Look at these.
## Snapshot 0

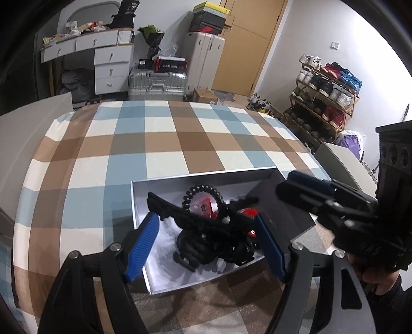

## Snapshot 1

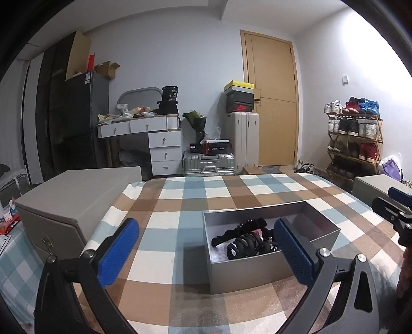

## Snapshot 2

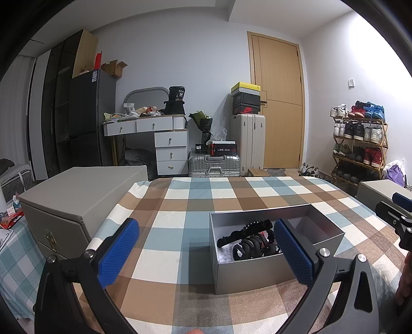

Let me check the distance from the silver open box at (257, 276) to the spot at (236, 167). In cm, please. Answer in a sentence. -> The Euclidean distance from the silver open box at (257, 276) to the spot at (236, 167) measures 133.3 cm.
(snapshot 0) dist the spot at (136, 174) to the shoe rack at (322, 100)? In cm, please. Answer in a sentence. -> In the real scene, the spot at (136, 174) and the shoe rack at (322, 100) are separated by 172.3 cm, point to point.
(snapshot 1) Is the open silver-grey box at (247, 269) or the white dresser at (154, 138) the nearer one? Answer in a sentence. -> Of the two, the open silver-grey box at (247, 269) and the white dresser at (154, 138), the one nearest the camera is the open silver-grey box.
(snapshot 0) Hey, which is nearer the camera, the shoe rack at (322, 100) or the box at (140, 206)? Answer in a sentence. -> Depth-wise, of the shoe rack at (322, 100) and the box at (140, 206), the nearer is the box.
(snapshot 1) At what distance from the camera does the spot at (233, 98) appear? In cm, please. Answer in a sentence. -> The spot at (233, 98) appears at a camera distance of 159.4 cm.
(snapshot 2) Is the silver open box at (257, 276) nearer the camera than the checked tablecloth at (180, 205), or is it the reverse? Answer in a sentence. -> Between the silver open box at (257, 276) and the checked tablecloth at (180, 205), the one closer to the camera is the silver open box.
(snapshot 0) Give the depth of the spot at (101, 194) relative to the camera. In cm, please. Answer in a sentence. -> From the look of it, the spot at (101, 194) is 17.6 cm from the camera.
